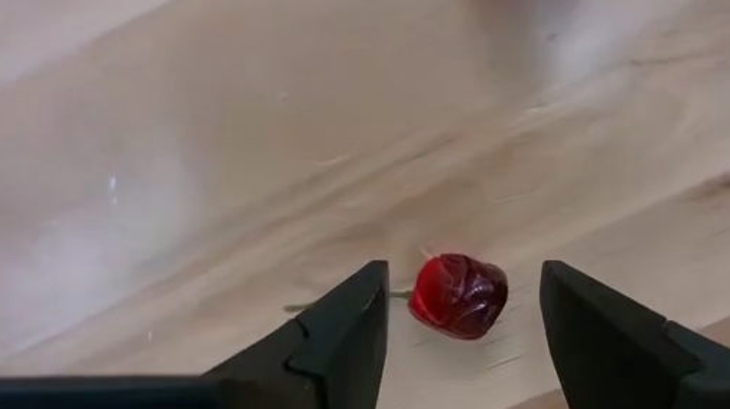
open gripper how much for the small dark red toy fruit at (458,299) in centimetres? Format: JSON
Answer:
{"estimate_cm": 2.1}
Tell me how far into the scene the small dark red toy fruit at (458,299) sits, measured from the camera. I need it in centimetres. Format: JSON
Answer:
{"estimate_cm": 10.7}
